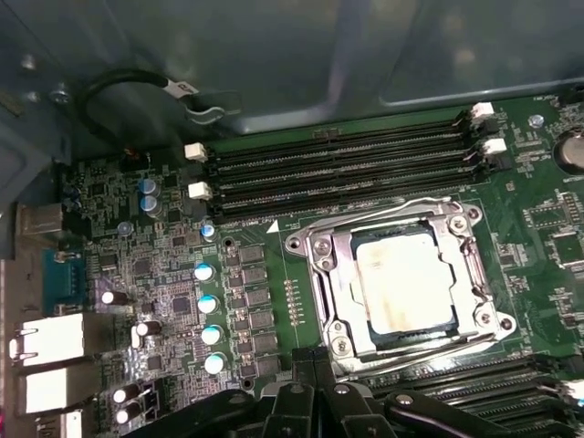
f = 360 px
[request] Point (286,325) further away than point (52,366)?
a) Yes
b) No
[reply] a) Yes
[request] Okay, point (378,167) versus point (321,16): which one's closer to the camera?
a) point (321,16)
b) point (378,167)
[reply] a) point (321,16)
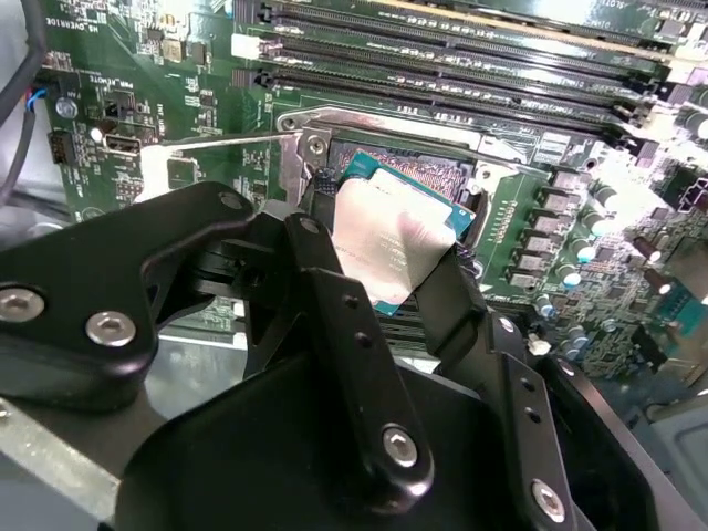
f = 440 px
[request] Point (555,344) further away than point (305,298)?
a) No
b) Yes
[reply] b) Yes
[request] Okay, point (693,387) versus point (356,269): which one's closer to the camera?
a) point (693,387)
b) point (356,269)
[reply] b) point (356,269)
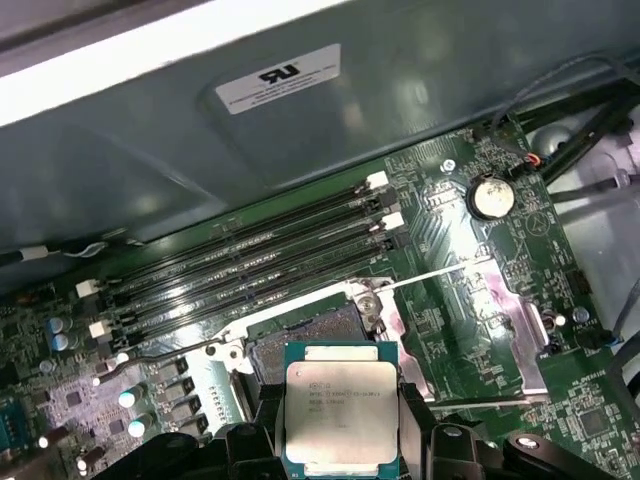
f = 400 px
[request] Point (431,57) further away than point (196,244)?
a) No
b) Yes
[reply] a) No
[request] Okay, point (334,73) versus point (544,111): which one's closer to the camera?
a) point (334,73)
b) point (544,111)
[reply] a) point (334,73)
